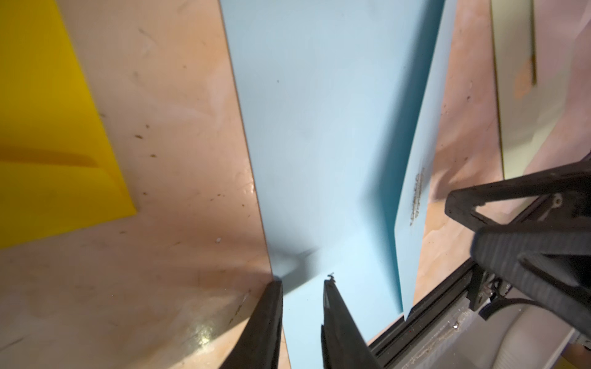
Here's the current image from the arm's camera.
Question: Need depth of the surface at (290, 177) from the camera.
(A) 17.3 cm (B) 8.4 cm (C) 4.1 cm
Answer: (B)

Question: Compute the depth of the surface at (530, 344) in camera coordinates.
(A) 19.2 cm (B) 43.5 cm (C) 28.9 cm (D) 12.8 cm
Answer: (B)

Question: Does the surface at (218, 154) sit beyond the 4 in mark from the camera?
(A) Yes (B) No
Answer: (B)

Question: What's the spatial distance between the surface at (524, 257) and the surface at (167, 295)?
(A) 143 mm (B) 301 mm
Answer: (A)

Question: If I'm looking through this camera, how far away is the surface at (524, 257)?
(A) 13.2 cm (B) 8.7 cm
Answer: (B)

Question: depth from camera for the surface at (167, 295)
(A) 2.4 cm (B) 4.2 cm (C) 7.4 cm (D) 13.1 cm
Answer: (C)

